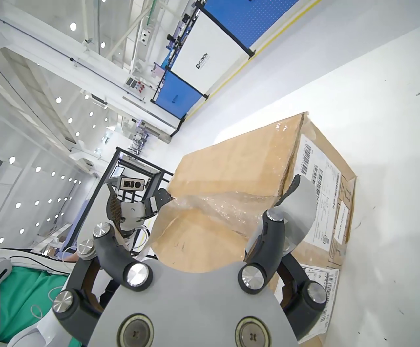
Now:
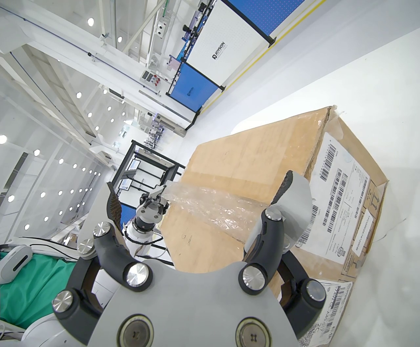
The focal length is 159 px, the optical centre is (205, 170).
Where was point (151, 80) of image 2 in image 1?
[135, 87]
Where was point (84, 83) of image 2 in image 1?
[64, 88]
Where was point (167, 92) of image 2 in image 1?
[152, 99]
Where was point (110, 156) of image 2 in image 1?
[91, 163]
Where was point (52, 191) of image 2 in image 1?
[29, 201]
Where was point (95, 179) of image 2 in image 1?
[75, 187]
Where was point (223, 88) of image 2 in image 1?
[206, 96]
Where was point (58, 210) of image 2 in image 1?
[35, 221]
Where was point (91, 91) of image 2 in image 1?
[71, 96]
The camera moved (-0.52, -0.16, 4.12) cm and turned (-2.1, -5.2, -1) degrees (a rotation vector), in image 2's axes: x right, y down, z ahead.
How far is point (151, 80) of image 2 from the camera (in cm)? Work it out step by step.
Same point in image 1: (135, 87)
Lens distortion: small
Corrected for the turn = (135, 87) rotated by (2.1, 5.2, 1) degrees = (152, 81)
Shift in x = 152 − 151 = 1 px, too small to triangulate
Depth ≈ 404.4 cm
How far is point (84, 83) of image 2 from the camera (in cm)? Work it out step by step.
Same point in image 1: (64, 88)
Lens distortion: too large to triangulate
Depth ≈ 417.8 cm
